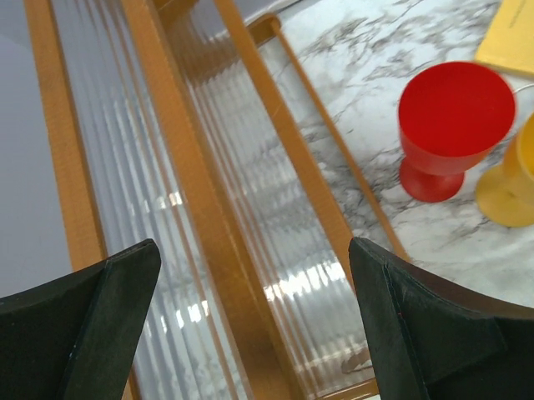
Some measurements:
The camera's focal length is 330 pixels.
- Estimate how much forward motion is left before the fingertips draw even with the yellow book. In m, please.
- about 0.311 metres
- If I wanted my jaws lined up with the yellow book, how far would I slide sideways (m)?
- right: 0.295 metres
